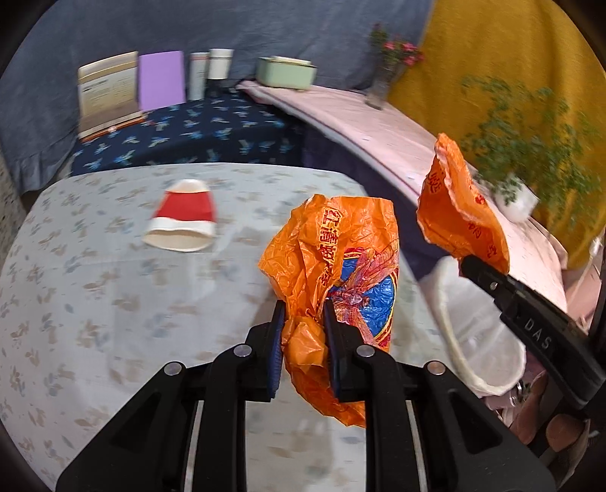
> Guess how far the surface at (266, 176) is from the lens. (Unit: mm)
approx. 370 millimeters
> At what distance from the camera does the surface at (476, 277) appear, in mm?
approx. 133 millimeters
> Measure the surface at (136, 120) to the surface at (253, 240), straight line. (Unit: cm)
approx. 58.7 centimeters
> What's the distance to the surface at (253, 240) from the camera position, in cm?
approx. 27.7 centimeters
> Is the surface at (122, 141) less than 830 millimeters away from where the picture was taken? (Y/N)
Y
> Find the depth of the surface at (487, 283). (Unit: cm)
approx. 12.2 centimeters
